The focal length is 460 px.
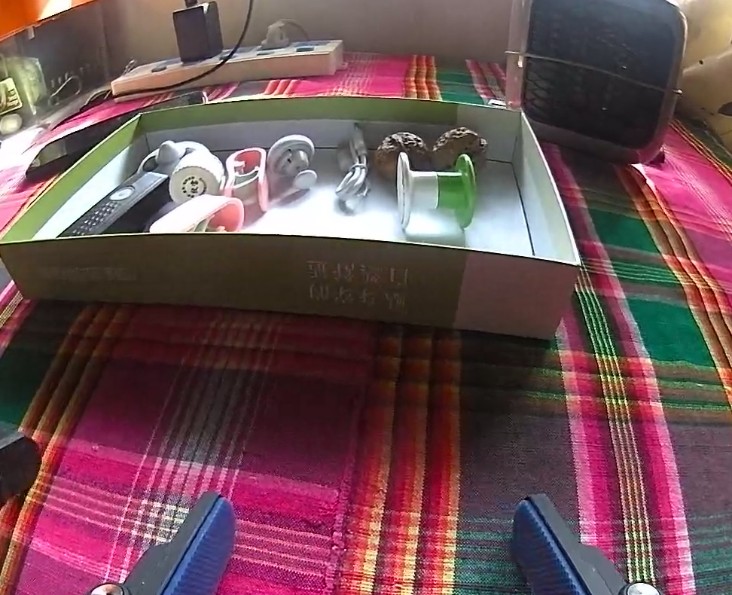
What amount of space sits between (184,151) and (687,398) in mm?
271

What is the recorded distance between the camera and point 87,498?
0.378 ft

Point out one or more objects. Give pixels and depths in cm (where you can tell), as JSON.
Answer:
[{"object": "pale green box", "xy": [254, 269], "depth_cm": 15.4}, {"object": "green-and-white spool", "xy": [438, 190], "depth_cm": 19.4}, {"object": "orange tray", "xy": [28, 1]}]

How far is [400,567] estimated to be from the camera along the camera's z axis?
0.10 m

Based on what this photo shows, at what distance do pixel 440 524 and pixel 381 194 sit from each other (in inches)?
6.49

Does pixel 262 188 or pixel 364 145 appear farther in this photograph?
pixel 364 145

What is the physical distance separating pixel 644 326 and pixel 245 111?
0.800ft

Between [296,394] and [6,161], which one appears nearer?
[296,394]

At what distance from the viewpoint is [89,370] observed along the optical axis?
0.505 feet

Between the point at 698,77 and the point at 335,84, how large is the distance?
40.9 cm

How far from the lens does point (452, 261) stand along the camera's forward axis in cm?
14.2

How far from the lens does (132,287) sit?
0.555ft

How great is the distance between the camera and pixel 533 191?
0.20 metres

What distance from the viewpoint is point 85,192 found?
8.89 inches

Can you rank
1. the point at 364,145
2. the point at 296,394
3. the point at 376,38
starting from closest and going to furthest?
the point at 296,394
the point at 364,145
the point at 376,38

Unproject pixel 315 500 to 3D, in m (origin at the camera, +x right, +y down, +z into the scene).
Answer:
(-0.014, 0.055, 0.118)

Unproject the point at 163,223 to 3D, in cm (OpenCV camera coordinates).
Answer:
(-8.1, -3.3, 17.5)

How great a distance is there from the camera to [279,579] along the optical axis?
0.330 ft
